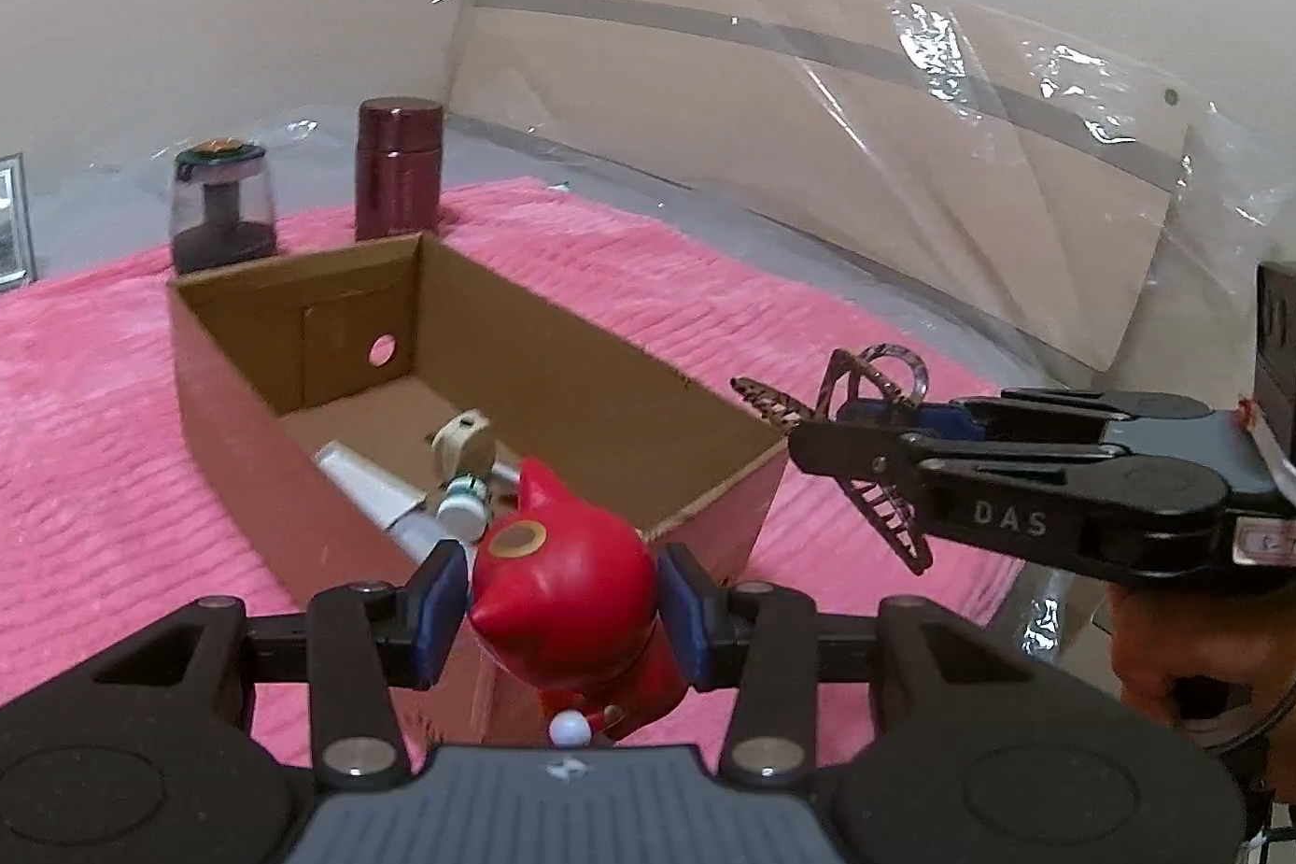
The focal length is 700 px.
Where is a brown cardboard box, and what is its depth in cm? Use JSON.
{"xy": [279, 374], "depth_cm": 49.1}
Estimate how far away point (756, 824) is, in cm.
5.0
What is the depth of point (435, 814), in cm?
5.2
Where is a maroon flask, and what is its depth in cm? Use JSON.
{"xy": [398, 154], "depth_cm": 80.3}
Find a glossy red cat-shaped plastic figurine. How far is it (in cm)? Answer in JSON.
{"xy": [564, 576], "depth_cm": 12.9}
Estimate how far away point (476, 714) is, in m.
0.241
